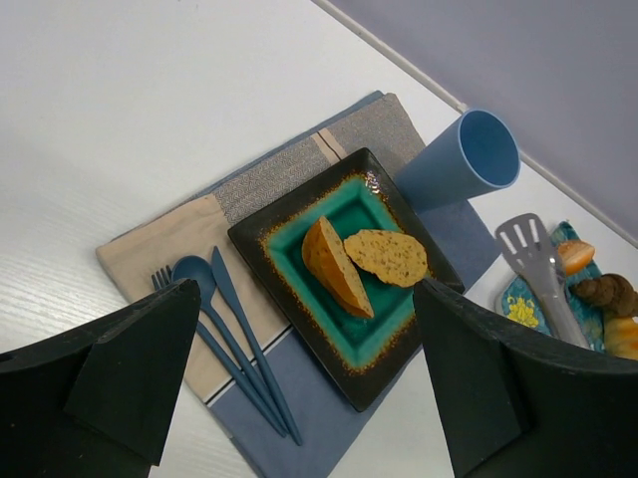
Where along the depth axis is the bread at pixel (x=339, y=272), counting from the camera in centimeters? Answer in JSON.
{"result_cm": 34.7}

Is pixel (x=85, y=389) out past 4 cm from the camera? Answer in JSON.
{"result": true}

What's the z-distance of the plate at pixel (x=300, y=204) from the camera in centimeters? Answer in JSON.
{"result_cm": 38.7}

Please report the distance between the lens and pixel (x=334, y=258). Measure in centimeters. Answer in JSON.
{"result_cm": 34.4}

Work out how far pixel (x=197, y=205) is from the camera's viewpoint. Measure in centimeters. Answer in JSON.
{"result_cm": 34.6}

how far apart the plate at pixel (x=300, y=204) and pixel (x=334, y=258)
Measure in centimeters. Answer in JSON.
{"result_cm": 7.4}

Camera-to-pixel (x=428, y=222) range in centimeters? Answer in JSON.
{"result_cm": 47.9}

